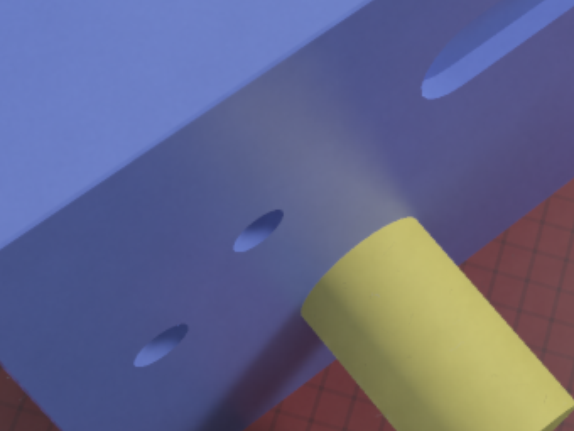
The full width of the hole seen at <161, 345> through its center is 1.3 cm.
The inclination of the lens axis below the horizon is 67 deg.
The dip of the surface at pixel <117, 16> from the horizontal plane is 0 deg.
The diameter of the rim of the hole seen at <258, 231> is 1.2 cm.
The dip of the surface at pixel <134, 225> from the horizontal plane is 90 deg.
